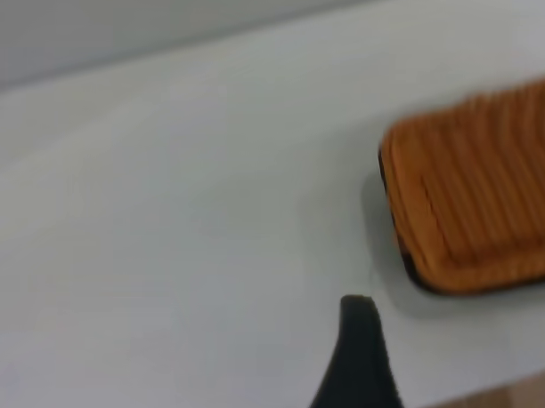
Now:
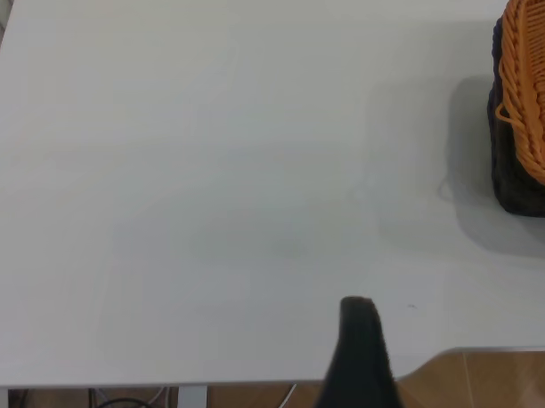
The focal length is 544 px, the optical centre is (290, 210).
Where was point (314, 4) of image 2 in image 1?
[228, 140]
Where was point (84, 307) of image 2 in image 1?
out of view
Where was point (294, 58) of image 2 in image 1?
[224, 195]
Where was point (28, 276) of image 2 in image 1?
out of view
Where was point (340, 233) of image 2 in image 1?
[302, 344]
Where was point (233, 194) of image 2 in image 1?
[206, 335]
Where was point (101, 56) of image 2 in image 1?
[58, 240]
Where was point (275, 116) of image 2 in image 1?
[222, 254]
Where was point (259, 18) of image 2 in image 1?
[185, 166]
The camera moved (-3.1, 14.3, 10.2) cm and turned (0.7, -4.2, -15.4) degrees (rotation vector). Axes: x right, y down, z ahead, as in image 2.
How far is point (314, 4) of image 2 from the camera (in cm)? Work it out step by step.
In image 1: (228, 140)
Lens distortion: small
With the camera's turn undone = (228, 140) rotated by (-0.7, 4.2, 15.4) degrees = (287, 138)
Parallax in y = 138 - 4 = 134 px
Pixels from centre = 138 - 210 = -72 px
Depth = (focal length * move down - pixels from centre * move ahead) / parallax = (544 * 14.3 - (-72) * 10.2) / 134 = (7779.2 - (-734.4)) / 134 = 8513.6 / 134 = 63.5 cm
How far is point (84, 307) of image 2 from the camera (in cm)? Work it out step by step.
In image 1: out of view, so can't triangulate
Depth ~ 47.9 cm
